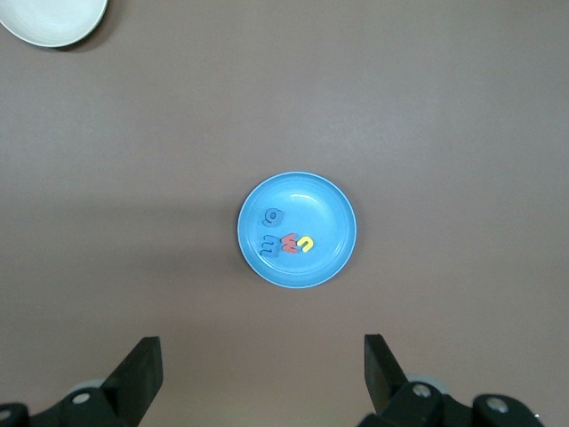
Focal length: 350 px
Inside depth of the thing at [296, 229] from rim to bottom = 1.6 centimetres
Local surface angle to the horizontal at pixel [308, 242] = 2 degrees
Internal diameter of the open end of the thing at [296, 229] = 18.5 centimetres
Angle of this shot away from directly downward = 8 degrees
